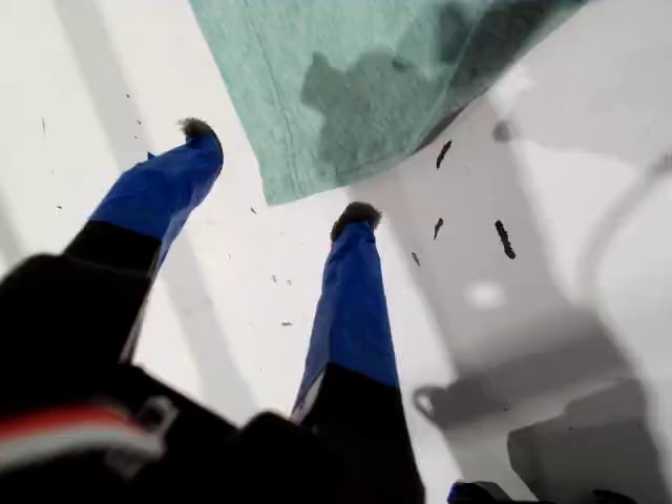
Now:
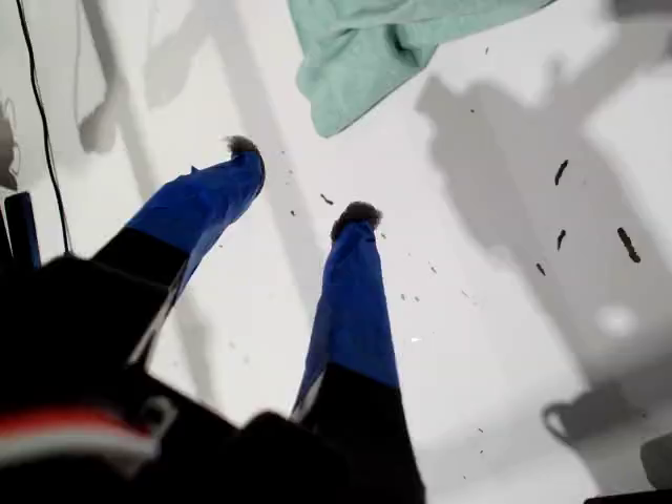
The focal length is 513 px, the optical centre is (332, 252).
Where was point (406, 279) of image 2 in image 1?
[277, 257]
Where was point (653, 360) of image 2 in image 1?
[522, 356]
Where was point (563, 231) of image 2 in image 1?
[440, 220]
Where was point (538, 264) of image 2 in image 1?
[413, 253]
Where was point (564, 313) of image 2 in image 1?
[438, 304]
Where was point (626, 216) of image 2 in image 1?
[506, 211]
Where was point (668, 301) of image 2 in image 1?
[540, 301]
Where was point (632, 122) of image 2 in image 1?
[521, 106]
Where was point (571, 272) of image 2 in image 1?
[448, 264]
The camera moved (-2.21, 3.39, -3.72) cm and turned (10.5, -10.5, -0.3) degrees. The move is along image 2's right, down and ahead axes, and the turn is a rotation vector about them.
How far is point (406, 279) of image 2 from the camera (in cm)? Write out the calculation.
Same point in image 1: (277, 257)
Lens distortion: small
Corrected for the turn = (277, 257) rotated by (-10.5, 10.5, 0.3) degrees = (371, 352)
Parallax in y = 352 - 279 = 73 px
Pixels from centre = 352 - 252 = 100 px
Depth = (focal length · move down - pixels from centre · move ahead) / parallax = (513 · 3.39 - 100 · (-3.72)) / 73 = (1739.07 - (-372)) / 73 = 2111.07 / 73 = 28.9 cm
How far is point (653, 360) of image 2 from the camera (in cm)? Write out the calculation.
Same point in image 1: (522, 356)
Lens distortion: small
Corrected for the turn = (522, 356) rotated by (-10.5, 10.5, 0.3) degrees = (653, 476)
Parallax in y = 476 - 360 = 116 px
Pixels from centre = 476 - 252 = 224 px
Depth = (focal length · move down - pixels from centre · move ahead) / parallax = (513 · 3.39 - 224 · (-3.72)) / 116 = (1739.07 - (-833.28)) / 116 = 2572.35 / 116 = 22.2 cm
